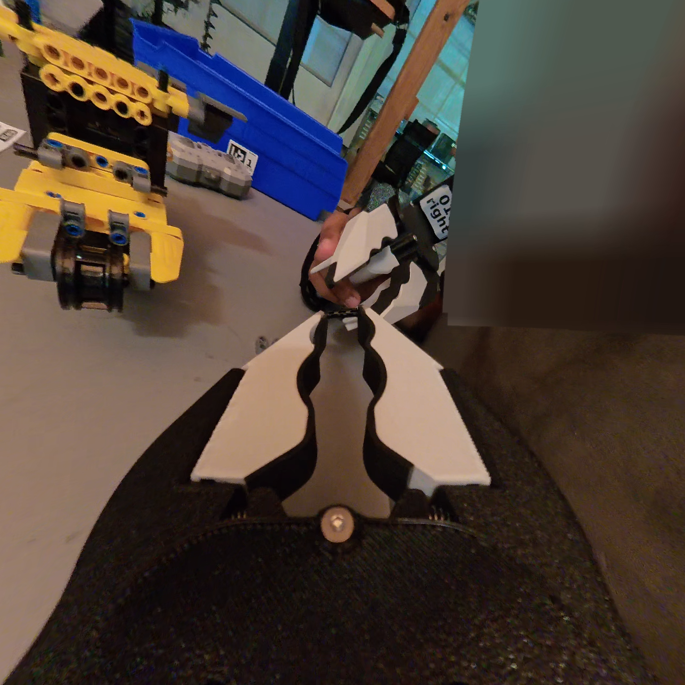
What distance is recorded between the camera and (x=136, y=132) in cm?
14.9

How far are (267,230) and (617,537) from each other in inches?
16.41

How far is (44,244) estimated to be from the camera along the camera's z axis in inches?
4.43

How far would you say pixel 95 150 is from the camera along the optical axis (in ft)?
0.47

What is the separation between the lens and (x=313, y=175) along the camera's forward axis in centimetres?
42.6

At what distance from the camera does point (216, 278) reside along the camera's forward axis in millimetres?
262

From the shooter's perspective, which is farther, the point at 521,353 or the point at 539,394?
the point at 521,353

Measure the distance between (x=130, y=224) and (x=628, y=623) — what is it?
32.4 cm

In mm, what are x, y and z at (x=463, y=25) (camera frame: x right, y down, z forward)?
(1681, -4418, 4001)

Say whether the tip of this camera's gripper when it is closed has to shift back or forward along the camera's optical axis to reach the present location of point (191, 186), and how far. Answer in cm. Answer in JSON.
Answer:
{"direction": "forward", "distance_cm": 19.8}

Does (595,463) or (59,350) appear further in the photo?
(595,463)

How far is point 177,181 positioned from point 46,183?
0.24 meters

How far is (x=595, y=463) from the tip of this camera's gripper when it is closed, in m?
0.18

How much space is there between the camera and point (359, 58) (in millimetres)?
4465

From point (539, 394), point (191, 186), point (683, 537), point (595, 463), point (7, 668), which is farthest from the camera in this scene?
point (191, 186)

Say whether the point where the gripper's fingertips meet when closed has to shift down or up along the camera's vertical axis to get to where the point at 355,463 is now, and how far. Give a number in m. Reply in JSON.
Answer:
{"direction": "down", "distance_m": 0.101}

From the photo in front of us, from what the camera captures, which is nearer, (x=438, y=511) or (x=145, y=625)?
(x=145, y=625)

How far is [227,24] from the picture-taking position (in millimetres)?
4269

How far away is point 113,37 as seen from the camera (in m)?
2.77

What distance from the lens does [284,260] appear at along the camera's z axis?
34.4 centimetres

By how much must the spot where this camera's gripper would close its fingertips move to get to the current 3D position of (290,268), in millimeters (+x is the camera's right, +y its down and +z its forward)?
(-61, -73, 187)

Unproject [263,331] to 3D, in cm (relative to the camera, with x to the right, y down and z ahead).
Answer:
(-6.8, -0.9, 24.6)

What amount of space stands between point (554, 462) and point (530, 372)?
72mm

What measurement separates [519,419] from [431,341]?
13.7 centimetres

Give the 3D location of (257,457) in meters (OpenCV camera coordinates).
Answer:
(-0.020, 0.027, 0.068)

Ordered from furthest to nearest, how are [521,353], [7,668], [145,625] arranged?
[521,353] > [7,668] > [145,625]

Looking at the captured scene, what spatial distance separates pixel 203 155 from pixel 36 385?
12.46 inches
